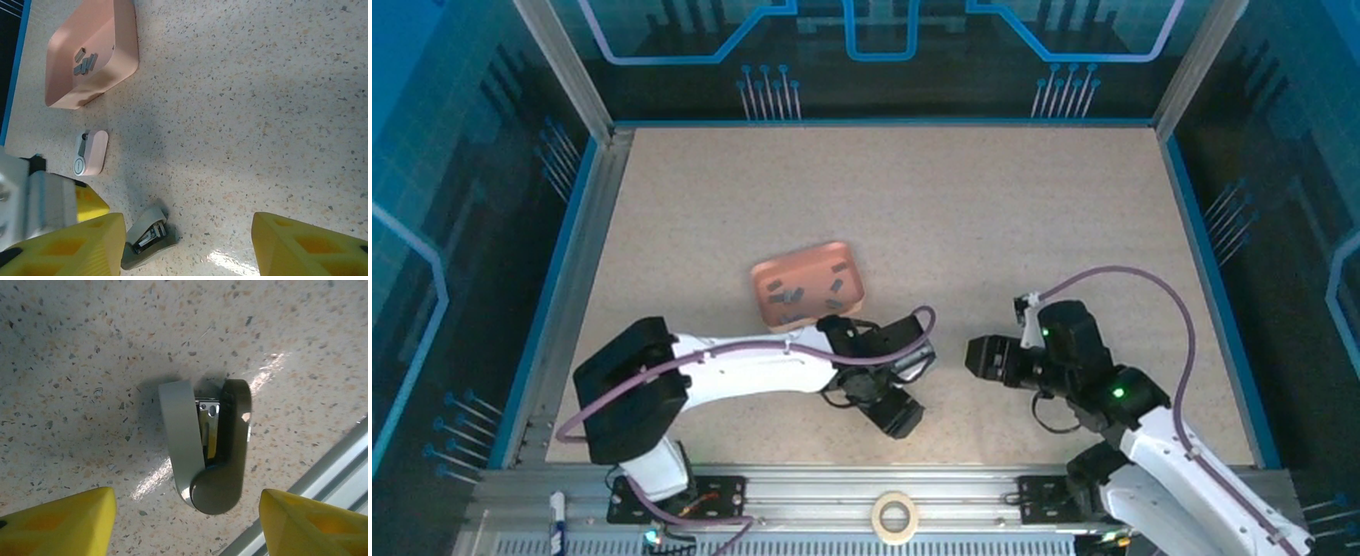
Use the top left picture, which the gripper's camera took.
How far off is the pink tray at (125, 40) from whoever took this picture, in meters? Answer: 0.275
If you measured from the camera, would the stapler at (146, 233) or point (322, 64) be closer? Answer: point (322, 64)
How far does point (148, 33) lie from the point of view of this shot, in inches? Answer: 11.5
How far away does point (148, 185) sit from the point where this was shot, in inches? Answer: 10.1
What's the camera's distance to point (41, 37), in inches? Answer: 20.7
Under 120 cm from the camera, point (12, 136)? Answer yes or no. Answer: Yes.
